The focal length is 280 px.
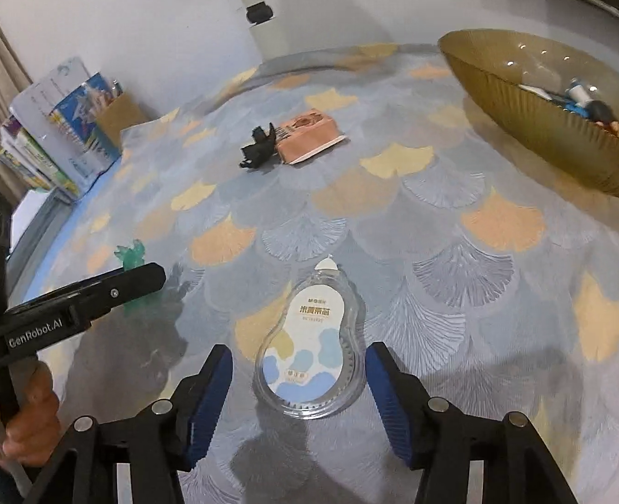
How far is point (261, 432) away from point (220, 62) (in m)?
0.540

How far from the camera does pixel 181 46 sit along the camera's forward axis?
386mm

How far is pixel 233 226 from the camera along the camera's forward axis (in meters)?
0.208

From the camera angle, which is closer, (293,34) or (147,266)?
(147,266)

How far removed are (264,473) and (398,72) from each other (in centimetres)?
41.1

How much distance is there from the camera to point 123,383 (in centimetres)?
14.8

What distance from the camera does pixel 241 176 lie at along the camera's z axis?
250mm

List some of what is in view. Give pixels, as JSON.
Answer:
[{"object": "clear correction-tape case", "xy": [314, 343]}, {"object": "amber ribbed bowl", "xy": [538, 112]}]

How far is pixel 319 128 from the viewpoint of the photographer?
8.84 inches

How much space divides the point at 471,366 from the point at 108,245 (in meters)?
0.348

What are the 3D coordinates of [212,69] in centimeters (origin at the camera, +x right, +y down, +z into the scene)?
(-17.2, -34.1, 42.7)

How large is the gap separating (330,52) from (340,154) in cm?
21.2

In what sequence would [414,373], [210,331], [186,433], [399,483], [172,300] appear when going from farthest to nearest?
1. [172,300]
2. [210,331]
3. [414,373]
4. [399,483]
5. [186,433]

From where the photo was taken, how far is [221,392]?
3.52 inches

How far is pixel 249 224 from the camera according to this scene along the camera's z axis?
0.203 m

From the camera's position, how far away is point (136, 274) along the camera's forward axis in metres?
0.149

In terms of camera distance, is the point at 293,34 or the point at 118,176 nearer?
the point at 293,34

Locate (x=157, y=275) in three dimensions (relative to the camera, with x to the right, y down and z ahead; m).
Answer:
(-0.097, 0.013, 0.164)
